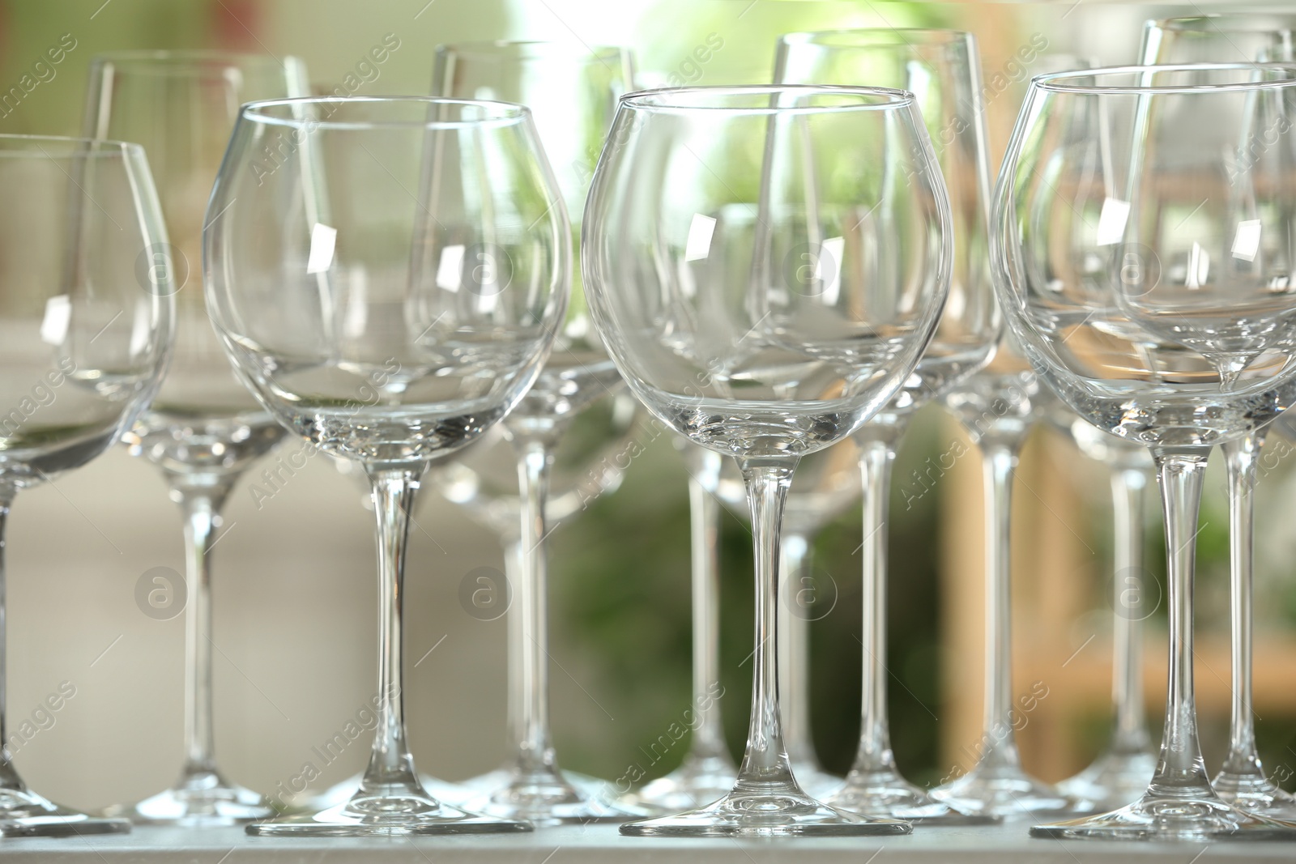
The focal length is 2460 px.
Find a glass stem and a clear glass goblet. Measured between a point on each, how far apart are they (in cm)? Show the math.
Glass stem: pixel (1241, 602), depth ≈ 71.4 cm
Clear glass goblet: pixel (944, 358), depth ≈ 75.8 cm
Offset across the image ≈ 10.8 cm
Depth offset = 75.8 - 71.4 = 4.4 cm
Distance = √(offset across the image² + depth offset²) = √(10.8² + 4.4²) = 11.7 cm
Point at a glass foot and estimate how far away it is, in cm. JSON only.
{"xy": [766, 820], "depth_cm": 64.8}
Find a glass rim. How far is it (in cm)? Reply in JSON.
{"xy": [773, 90], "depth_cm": 63.8}
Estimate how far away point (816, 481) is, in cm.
102.7
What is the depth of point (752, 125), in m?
0.64
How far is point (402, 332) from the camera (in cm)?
65.1
